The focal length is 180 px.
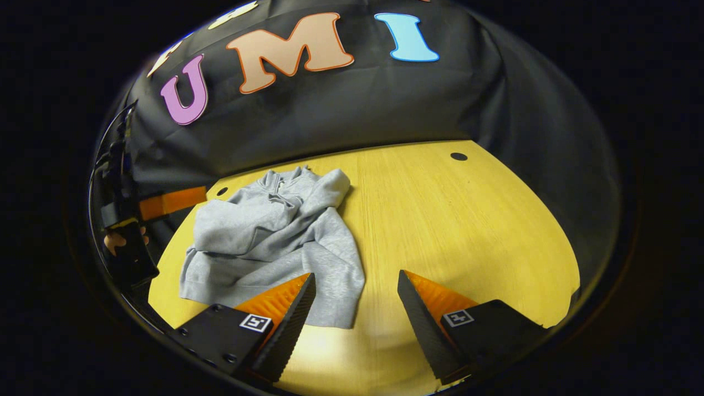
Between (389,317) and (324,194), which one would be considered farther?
(324,194)

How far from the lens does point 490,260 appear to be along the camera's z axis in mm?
204

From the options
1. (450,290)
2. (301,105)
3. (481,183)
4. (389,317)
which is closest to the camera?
(450,290)

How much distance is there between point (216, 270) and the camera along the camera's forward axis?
22.5 centimetres

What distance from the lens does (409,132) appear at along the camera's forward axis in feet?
1.818

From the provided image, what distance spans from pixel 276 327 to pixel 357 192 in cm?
36.6

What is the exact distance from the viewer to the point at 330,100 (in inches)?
18.61

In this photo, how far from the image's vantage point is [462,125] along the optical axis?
516 mm

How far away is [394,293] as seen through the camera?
0.208 meters

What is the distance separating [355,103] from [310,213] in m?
0.419

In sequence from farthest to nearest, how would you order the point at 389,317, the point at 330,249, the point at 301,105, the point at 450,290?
the point at 301,105, the point at 330,249, the point at 389,317, the point at 450,290

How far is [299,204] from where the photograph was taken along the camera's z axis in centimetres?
32.8

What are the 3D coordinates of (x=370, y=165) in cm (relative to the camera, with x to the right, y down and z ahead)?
(5.2, -10.7, 50.7)

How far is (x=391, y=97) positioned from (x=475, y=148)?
0.356 meters

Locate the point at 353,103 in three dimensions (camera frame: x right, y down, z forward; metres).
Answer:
(0.005, -0.333, 0.481)

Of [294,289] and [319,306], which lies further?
[319,306]

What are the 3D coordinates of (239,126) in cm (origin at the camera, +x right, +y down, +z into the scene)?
(-40.1, -29.2, 49.1)

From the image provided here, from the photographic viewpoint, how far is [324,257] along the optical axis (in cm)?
26.0

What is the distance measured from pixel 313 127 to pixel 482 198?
541mm

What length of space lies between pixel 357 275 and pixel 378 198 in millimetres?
200

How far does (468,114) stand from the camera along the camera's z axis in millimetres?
479

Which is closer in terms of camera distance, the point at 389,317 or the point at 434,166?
the point at 389,317

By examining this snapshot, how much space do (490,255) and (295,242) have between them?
33.3 cm
